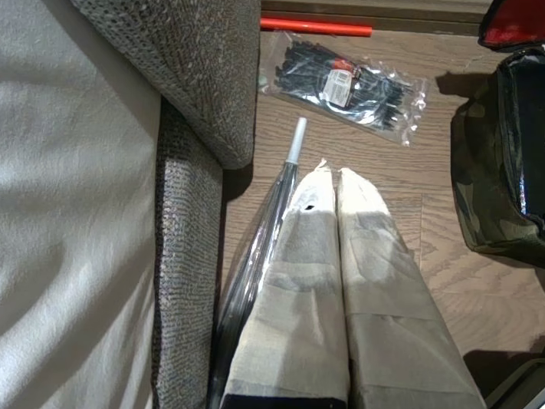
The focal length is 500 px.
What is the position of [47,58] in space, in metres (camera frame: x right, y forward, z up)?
(-0.091, 0.200, 0.059)

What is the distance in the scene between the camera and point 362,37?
0.718 meters

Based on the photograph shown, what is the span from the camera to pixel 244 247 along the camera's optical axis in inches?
27.07

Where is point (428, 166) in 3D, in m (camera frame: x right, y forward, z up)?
(0.218, 0.689, 0.054)

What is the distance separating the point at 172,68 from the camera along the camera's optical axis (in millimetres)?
266

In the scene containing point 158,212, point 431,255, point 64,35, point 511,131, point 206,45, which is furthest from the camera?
point 431,255

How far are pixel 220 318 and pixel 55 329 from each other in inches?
17.97

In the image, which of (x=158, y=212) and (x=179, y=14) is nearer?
(x=179, y=14)

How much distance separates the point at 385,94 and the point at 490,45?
173 millimetres

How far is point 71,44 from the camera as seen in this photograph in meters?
0.213

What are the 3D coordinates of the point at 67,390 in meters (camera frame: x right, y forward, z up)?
(-0.094, 0.224, -0.085)

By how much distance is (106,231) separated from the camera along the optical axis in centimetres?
26.3

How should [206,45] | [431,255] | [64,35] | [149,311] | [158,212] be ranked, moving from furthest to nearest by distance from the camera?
[431,255] > [158,212] > [149,311] > [206,45] > [64,35]

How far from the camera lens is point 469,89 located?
705mm

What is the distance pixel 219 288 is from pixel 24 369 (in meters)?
0.500

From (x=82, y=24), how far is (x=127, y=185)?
98 millimetres

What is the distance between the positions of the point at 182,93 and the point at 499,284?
536 millimetres

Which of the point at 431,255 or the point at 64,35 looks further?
the point at 431,255

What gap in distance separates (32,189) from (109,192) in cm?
7.2

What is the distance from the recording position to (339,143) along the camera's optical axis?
699mm

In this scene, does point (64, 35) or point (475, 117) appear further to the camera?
point (475, 117)

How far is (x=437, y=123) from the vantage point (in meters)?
0.700

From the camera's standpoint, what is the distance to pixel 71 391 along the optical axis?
0.227 m
